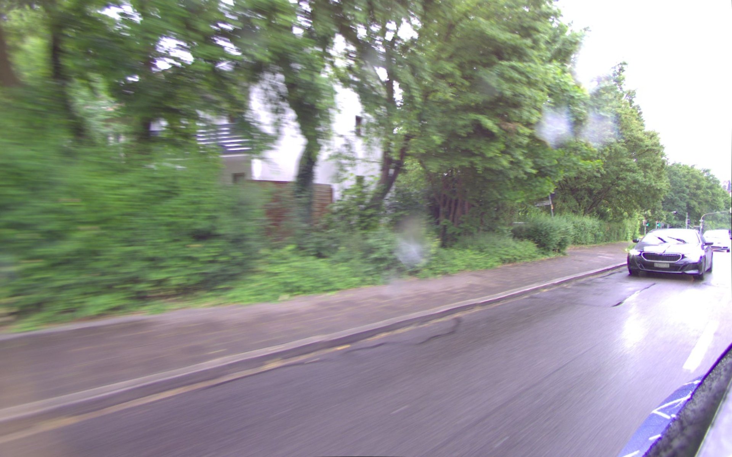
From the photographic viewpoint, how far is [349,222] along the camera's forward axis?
1176 cm

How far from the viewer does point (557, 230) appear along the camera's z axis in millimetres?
15704

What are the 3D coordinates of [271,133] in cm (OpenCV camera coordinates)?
(-166, -162, 700)

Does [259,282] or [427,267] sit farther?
[427,267]

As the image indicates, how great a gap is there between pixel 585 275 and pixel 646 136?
20.8 m

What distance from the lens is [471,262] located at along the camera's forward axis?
36.9 ft

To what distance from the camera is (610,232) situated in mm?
30720

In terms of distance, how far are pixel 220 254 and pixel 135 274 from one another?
4.04ft

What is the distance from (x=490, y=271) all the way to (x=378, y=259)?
4.08 meters

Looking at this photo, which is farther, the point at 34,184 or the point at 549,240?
the point at 549,240

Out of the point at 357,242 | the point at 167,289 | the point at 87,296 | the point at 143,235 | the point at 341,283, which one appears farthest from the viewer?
the point at 357,242

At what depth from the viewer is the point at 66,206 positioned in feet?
15.0

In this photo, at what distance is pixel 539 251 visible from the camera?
48.5ft

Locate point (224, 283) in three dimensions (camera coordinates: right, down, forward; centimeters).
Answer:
(-221, 93, 614)

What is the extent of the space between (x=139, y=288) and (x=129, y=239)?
26.7 inches

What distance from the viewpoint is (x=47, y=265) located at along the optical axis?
4.58 m

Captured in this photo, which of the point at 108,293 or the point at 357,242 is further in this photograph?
the point at 357,242

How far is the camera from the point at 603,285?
9.68 meters

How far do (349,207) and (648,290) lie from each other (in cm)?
792

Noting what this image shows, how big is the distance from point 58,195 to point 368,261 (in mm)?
5780

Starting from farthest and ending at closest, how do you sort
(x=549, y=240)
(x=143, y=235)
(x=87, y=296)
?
1. (x=549, y=240)
2. (x=143, y=235)
3. (x=87, y=296)

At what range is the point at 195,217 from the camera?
17.9 ft

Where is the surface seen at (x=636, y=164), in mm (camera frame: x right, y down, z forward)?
(18844, -3929, 25915)
